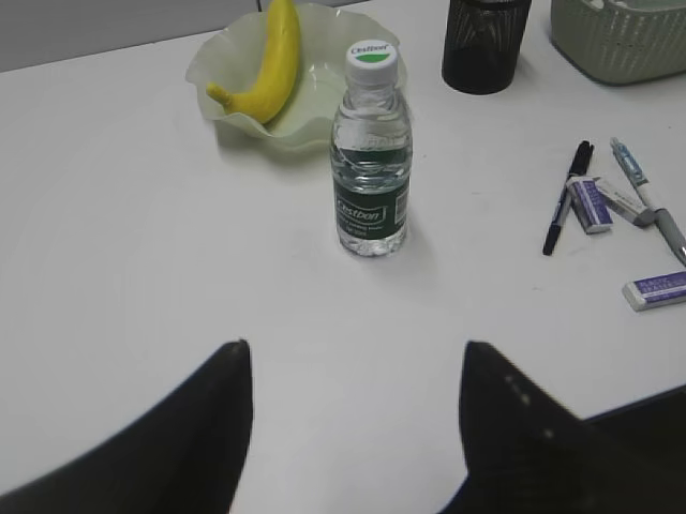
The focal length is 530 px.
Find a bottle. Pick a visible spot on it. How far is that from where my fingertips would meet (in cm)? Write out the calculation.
Where the fingertips would meet: pixel (355, 392), depth ≈ 12.0 cm
Bottle: pixel (370, 150), depth ≈ 34.6 cm
Forward = object depth - fingertip depth = 34.6 - 12.0 = 22.6 cm
Right of the fingertips ≈ 1.5 cm
Down from the fingertips ≈ -9.2 cm
Distance = sqrt(forward^2 + right^2 + down^2) = sqrt(22.6^2 + 1.5^2 + (-9.2)^2) = 24.4 cm
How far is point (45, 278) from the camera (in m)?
0.431
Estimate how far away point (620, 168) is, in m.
0.480
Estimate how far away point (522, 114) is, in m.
0.534
